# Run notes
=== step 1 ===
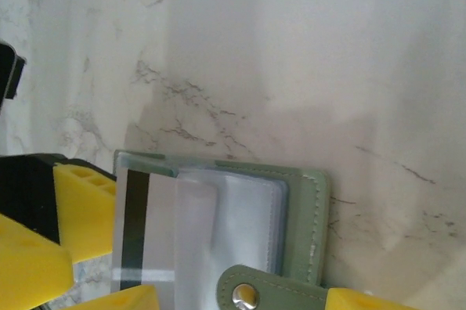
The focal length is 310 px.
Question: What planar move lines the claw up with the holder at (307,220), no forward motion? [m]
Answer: Right by 0.024m; up by 0.012m

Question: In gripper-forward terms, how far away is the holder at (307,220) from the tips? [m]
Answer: ~0.028m

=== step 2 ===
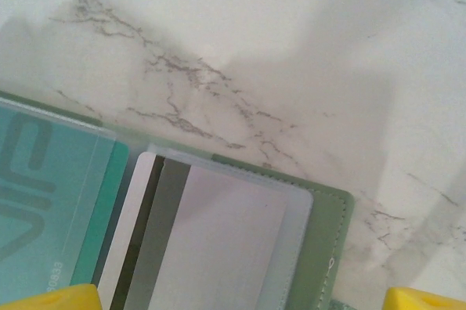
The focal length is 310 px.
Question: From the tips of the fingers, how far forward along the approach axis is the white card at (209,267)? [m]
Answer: ~0.018m

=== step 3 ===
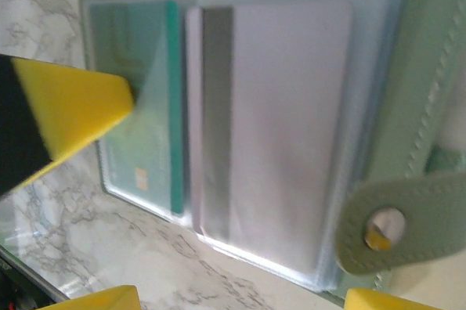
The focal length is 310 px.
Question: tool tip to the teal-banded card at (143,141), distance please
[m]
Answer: ~0.083m

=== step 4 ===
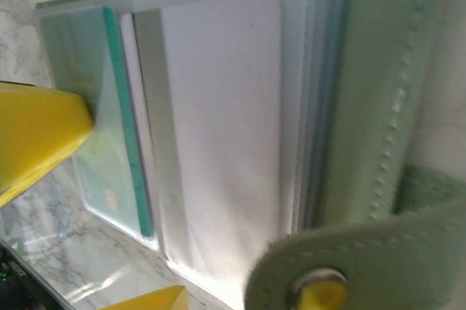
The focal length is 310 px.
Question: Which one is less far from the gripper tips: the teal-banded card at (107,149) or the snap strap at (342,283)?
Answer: The snap strap

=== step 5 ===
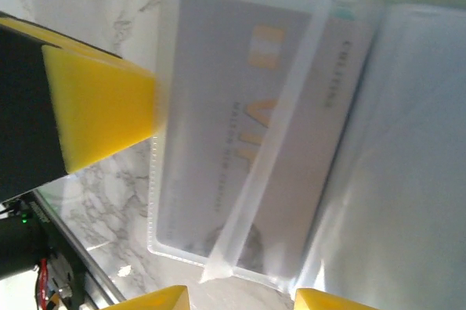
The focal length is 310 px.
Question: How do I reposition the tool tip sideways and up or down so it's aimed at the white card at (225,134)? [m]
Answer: Left by 0.006m; up by 0.044m

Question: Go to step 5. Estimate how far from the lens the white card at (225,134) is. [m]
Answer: ~0.100m

